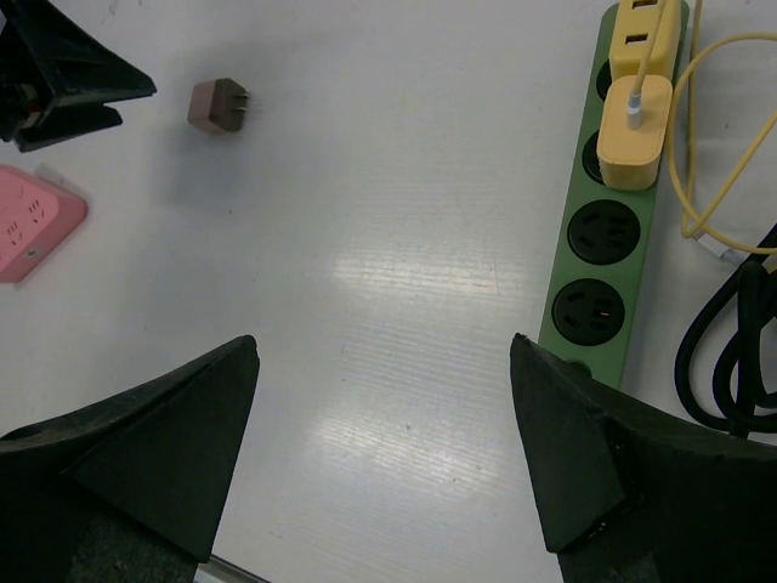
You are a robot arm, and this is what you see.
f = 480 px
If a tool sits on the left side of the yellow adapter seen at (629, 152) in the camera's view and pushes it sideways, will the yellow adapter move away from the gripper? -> yes
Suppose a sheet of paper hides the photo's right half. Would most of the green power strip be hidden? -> yes
